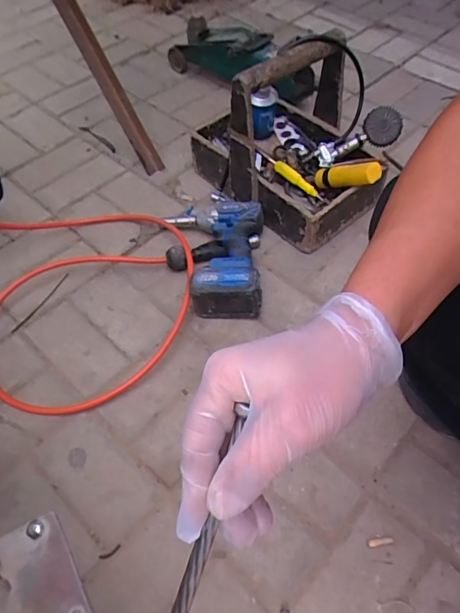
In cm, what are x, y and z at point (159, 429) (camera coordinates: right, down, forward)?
(-10.4, 18.3, 66.3)

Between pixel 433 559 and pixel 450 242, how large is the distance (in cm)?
47.9

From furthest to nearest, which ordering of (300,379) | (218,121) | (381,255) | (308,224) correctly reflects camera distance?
(218,121)
(308,224)
(381,255)
(300,379)

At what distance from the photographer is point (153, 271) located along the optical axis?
0.82m

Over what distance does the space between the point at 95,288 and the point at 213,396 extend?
2.122ft

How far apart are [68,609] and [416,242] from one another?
0.35 m

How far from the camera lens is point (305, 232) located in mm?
789

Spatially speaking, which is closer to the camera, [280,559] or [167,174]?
[280,559]

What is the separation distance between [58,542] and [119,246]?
60.1cm

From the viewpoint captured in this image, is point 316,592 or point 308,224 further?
point 308,224

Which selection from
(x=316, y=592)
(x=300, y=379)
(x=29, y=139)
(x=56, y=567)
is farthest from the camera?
(x=29, y=139)

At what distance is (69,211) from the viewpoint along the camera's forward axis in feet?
3.04

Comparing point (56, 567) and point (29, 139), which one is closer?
point (56, 567)

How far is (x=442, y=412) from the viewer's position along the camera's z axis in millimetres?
482

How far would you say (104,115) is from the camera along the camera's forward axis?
1063mm

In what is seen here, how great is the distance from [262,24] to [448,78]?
512 mm

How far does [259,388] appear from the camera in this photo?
0.21 meters

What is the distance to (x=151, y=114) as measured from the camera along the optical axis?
1.08m

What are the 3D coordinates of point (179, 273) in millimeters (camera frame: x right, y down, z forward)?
(-90, -59, 808)

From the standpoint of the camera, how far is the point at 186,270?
801 millimetres

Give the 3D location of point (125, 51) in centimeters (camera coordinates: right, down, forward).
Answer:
(-27.7, -68.2, 121.6)

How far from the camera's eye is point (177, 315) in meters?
0.78

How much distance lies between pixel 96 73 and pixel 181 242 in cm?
39.8
